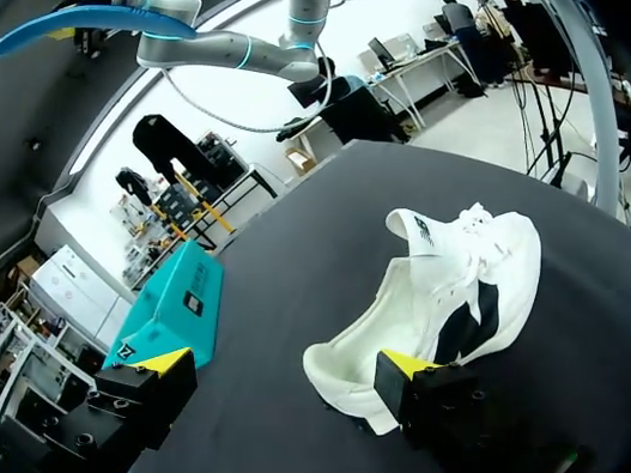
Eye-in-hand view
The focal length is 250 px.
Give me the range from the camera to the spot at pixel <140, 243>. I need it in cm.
About 306.0 cm.
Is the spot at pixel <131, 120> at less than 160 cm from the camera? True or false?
False.
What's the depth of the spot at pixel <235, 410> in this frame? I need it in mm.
About 313 mm.
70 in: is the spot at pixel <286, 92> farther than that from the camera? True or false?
True.
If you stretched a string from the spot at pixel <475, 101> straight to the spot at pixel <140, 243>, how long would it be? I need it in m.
About 5.015 m.
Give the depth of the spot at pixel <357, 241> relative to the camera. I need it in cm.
About 47.4 cm.
